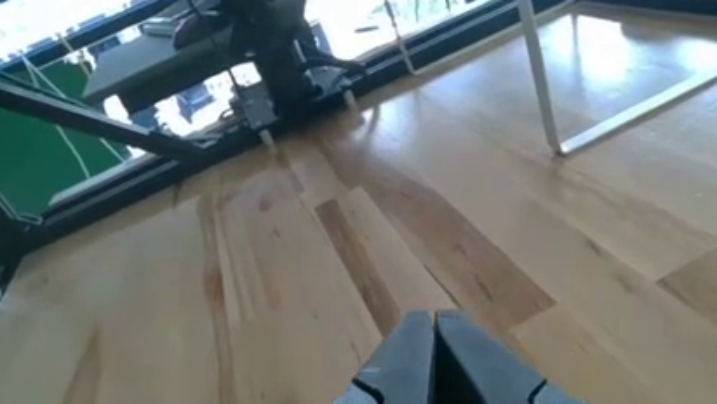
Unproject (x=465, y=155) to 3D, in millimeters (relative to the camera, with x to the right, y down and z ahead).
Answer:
(89, -38, 466)

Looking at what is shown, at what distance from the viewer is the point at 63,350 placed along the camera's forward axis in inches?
17.13

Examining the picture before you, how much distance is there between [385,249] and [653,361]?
0.628ft

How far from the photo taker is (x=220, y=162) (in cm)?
68.1

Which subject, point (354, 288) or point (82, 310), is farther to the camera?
point (82, 310)

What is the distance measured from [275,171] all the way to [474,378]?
52.8 centimetres

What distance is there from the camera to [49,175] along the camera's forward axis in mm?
2953

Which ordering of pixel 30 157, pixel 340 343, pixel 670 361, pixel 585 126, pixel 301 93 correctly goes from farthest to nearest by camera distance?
pixel 30 157, pixel 301 93, pixel 585 126, pixel 340 343, pixel 670 361

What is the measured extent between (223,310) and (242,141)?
0.321 meters

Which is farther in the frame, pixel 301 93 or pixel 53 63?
pixel 53 63

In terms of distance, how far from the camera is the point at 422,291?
0.337m

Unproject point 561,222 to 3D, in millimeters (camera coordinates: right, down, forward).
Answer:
(125, 12, 343)

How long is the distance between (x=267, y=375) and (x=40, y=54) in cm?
338.9

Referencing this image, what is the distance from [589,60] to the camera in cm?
54.0

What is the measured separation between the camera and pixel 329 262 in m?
0.403

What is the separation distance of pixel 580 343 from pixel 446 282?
0.309 ft

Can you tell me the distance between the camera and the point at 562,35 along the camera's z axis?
62.1 centimetres

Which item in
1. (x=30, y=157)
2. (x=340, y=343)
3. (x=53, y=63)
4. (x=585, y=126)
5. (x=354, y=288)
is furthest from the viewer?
(x=53, y=63)

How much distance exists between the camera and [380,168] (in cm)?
50.6

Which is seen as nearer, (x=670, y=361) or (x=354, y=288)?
(x=670, y=361)

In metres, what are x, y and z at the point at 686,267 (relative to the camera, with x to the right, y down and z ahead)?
(0.165, 0.033, 0.275)

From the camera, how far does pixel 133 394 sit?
0.355 m

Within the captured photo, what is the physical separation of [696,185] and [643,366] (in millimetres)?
142
